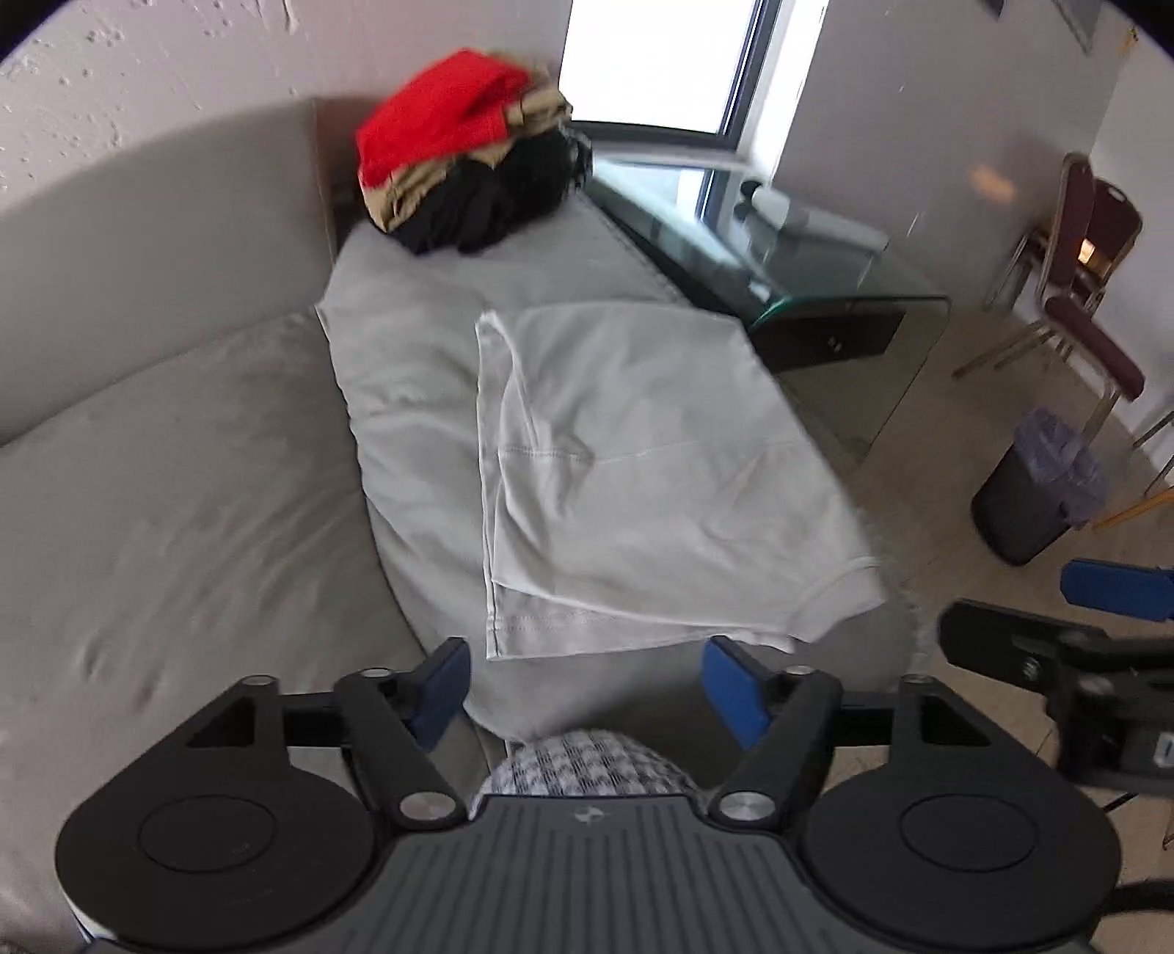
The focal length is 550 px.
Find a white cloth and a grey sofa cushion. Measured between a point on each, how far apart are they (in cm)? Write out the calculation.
White cloth: pixel (658, 498), depth: about 34.1 cm
Grey sofa cushion: pixel (185, 531), depth: about 32.0 cm
Gap in the image plane: about 34.0 cm
Depth gap = 34.1 - 32.0 = 2.1 cm
Distance = sqrt(gap in the image plane^2 + depth gap^2) = sqrt(34.0^2 + 2.1^2) = 34.1 cm
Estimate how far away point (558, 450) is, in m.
0.37
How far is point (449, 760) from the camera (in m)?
0.25
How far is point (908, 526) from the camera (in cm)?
103.3
